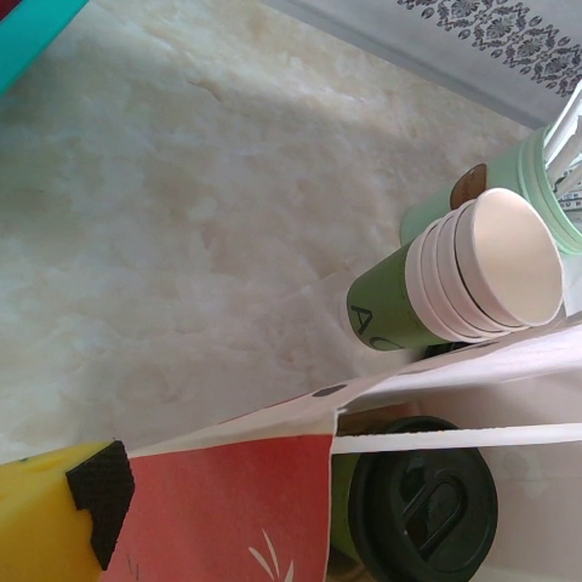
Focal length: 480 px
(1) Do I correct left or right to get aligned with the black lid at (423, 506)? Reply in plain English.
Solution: Horizontally, the black lid at (423, 506) is offset from the gripper to the right.
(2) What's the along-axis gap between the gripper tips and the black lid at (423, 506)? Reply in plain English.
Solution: Counting only the direction the gripper points, the black lid at (423, 506) is ahead of the jaw tips by 94 mm.
